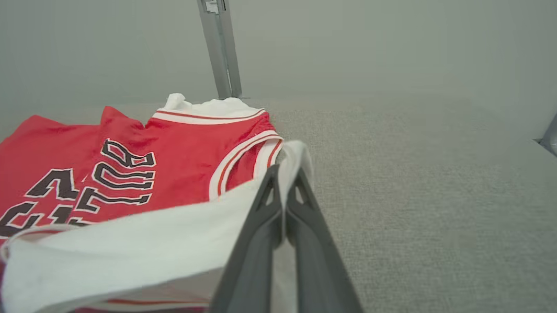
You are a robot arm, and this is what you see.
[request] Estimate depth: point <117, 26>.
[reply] 65.5 cm.
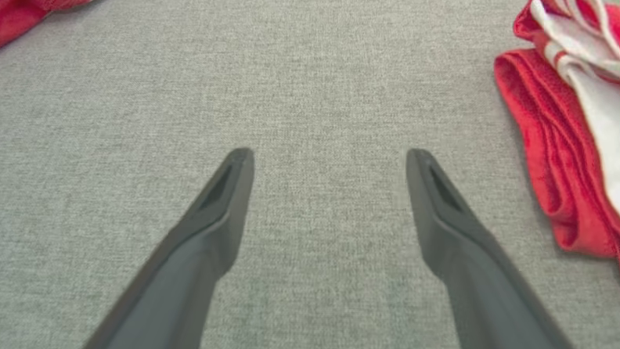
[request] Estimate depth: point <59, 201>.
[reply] 16.2 cm.
